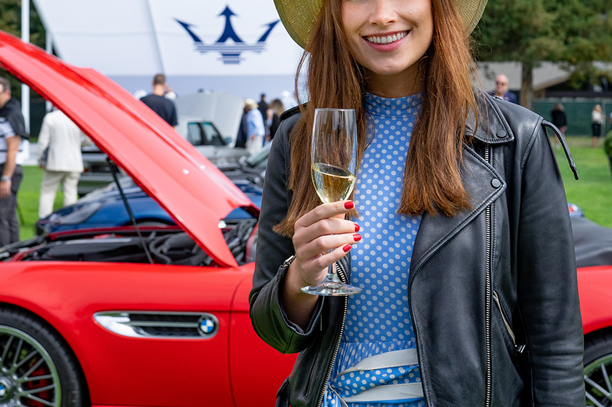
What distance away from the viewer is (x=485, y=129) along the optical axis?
1527 millimetres

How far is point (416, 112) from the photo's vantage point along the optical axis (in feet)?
5.30

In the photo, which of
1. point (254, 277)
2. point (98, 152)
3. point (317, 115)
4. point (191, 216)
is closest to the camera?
point (317, 115)

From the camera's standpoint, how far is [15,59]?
11.4 ft

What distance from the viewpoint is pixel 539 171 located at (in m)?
1.49

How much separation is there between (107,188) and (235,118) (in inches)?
465

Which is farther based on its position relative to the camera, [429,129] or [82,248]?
[82,248]

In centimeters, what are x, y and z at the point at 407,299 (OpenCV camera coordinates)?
(19, 18, 148)

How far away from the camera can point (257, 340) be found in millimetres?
3310

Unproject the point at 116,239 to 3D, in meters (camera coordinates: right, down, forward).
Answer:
(-1.02, 0.19, 4.23)

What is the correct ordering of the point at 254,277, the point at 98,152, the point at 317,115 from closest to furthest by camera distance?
the point at 317,115 < the point at 254,277 < the point at 98,152

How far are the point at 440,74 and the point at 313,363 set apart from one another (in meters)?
0.62

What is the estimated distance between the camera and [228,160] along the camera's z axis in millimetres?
13453

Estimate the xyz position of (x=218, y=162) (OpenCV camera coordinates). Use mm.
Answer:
(-1203, -563, 10805)

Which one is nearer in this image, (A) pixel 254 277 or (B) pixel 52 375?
(A) pixel 254 277

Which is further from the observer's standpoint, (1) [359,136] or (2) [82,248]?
(2) [82,248]

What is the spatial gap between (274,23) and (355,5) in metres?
12.1

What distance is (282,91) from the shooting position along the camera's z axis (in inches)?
600

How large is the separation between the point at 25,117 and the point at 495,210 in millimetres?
13741

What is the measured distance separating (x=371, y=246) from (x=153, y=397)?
221 cm

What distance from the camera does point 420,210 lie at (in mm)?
1468

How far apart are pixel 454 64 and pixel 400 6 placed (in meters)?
0.15

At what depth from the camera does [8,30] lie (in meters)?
35.7
